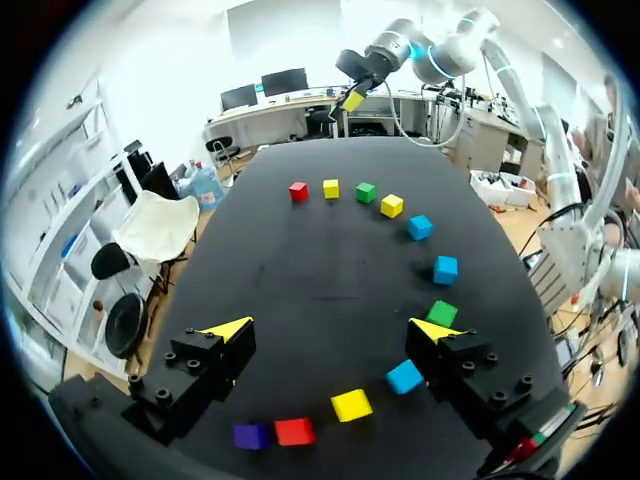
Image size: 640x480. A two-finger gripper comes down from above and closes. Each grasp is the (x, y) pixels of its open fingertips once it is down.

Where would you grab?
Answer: [[327, 413], [375, 396]]

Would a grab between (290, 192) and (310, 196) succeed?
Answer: Yes

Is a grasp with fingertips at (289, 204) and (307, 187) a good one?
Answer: Yes

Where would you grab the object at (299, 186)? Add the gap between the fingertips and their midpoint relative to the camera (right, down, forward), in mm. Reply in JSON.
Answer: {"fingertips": [[287, 191], [316, 194]], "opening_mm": 75, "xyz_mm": [-66, -121, 477]}

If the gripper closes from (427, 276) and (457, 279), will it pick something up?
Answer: Yes

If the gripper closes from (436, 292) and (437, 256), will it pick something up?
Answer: Yes

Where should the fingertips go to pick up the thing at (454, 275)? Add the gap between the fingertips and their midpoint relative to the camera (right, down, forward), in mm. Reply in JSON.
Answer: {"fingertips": [[426, 270], [458, 276]], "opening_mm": 55, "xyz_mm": [174, 45, 290]}

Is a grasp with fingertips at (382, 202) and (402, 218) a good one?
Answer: Yes

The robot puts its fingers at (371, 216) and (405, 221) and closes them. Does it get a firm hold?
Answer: No

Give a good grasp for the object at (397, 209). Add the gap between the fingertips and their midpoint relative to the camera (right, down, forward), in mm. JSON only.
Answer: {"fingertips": [[376, 207], [407, 211]], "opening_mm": 65, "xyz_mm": [124, -70, 406]}

